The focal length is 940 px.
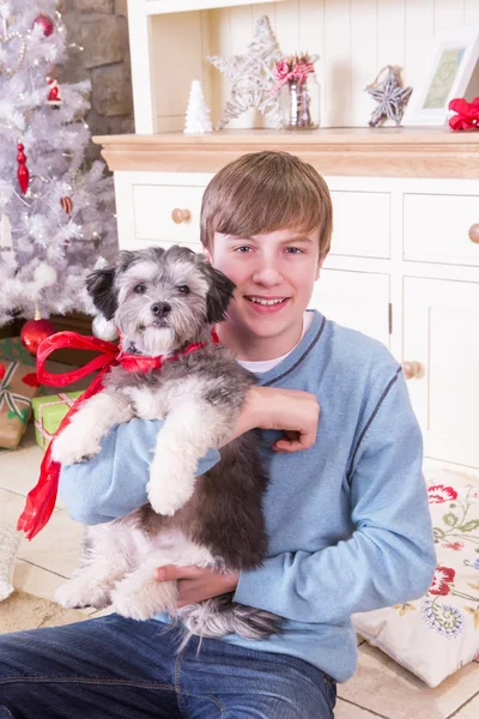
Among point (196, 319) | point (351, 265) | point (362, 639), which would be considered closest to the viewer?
point (196, 319)

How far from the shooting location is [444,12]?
319 cm

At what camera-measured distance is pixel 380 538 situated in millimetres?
1370

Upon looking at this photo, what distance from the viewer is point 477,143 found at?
2.52 metres

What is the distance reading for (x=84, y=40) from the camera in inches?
156

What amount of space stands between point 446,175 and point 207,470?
1547 millimetres

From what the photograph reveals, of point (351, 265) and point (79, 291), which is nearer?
point (351, 265)

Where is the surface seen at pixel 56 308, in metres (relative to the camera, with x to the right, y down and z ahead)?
(-0.71, -0.20, 3.65)

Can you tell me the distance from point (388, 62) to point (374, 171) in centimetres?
79

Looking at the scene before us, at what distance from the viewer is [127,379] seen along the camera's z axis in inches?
56.1

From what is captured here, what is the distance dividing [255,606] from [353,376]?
38cm

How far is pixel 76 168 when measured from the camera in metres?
3.76

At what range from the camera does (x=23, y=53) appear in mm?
3439

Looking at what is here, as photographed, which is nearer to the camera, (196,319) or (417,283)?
(196,319)

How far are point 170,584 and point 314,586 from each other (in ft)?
0.72

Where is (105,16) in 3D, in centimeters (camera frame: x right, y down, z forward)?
(-57, -147, 402)

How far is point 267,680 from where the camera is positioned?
1.35 metres

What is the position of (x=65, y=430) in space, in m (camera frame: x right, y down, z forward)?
(-0.26, 0.11, 1.39)

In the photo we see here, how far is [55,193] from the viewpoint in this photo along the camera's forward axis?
360 centimetres

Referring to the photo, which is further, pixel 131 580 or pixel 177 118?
pixel 177 118

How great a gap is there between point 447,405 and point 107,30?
2.29 meters

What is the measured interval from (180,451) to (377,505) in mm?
322

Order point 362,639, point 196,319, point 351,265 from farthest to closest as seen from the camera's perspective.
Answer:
point 351,265, point 362,639, point 196,319
